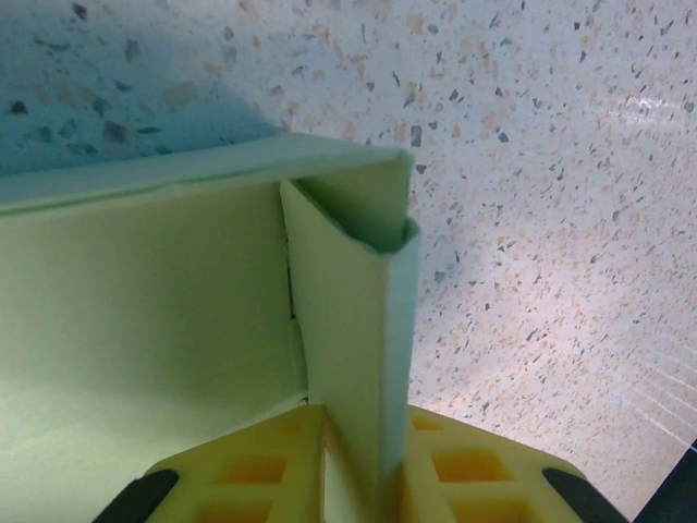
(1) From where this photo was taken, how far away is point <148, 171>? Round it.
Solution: 6 cm
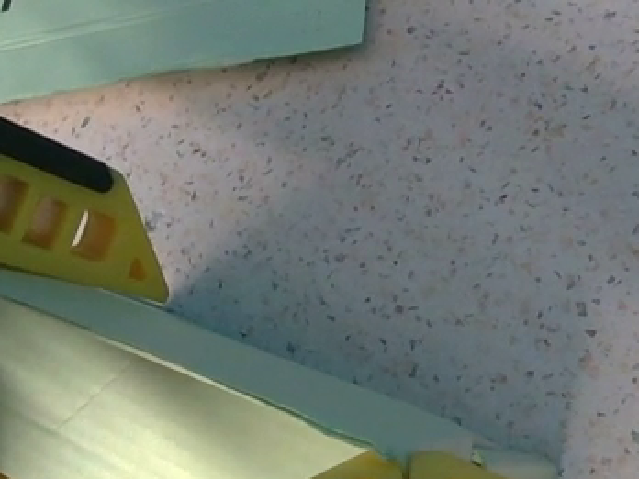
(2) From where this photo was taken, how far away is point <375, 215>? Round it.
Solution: 25 cm
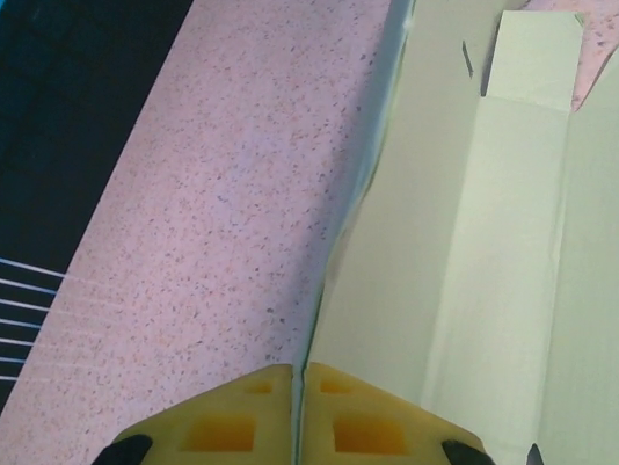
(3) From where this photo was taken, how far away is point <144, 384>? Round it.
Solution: 32 cm
